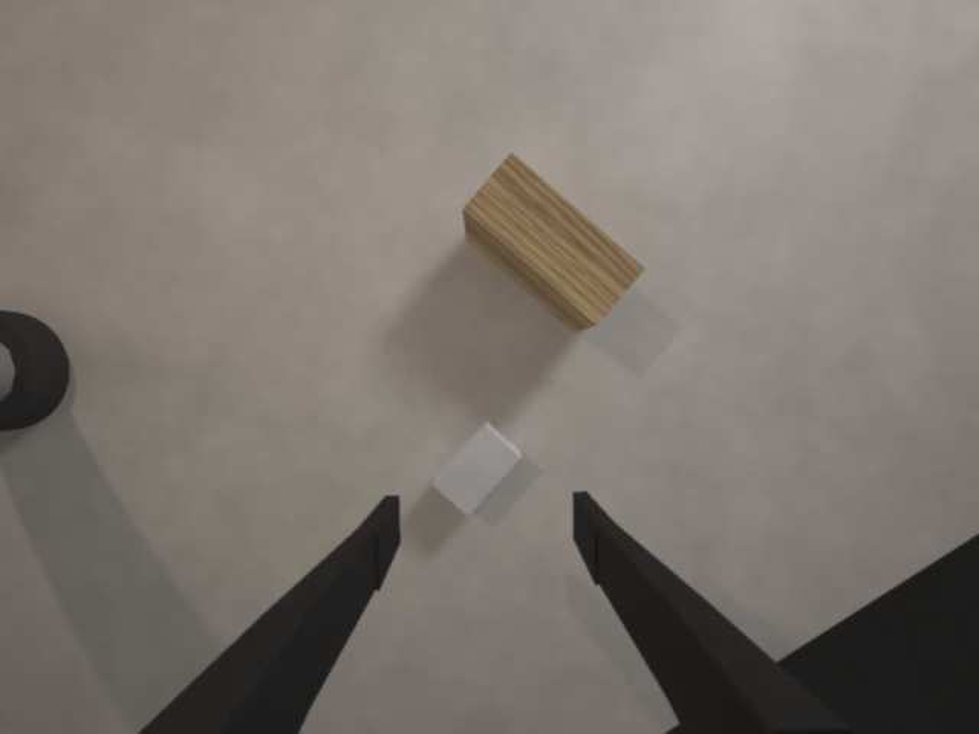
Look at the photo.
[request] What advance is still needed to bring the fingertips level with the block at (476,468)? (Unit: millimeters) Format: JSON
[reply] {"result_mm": 103}
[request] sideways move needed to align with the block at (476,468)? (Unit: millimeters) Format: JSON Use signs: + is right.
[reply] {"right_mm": -7}
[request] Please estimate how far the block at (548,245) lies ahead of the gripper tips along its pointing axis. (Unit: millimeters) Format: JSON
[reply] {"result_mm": 75}
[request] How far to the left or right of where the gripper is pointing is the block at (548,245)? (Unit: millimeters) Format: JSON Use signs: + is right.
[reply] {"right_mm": 39}
